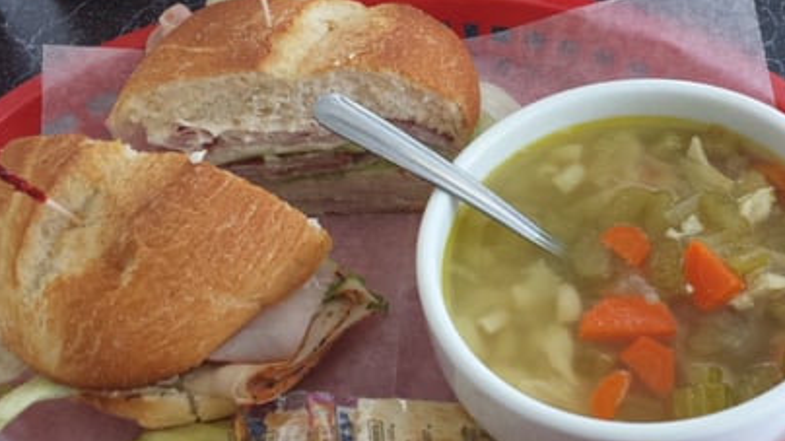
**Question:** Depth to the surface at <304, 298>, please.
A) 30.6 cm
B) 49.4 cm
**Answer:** B

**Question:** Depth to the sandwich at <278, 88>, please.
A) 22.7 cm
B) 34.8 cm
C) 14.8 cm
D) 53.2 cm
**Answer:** D

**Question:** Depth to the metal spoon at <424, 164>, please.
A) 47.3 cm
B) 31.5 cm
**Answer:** A

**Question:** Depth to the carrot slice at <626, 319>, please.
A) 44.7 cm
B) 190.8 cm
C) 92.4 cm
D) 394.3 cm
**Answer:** A

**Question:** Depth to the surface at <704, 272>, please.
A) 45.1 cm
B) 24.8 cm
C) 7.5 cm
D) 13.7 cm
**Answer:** A

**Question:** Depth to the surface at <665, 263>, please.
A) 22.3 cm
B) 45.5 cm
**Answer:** B

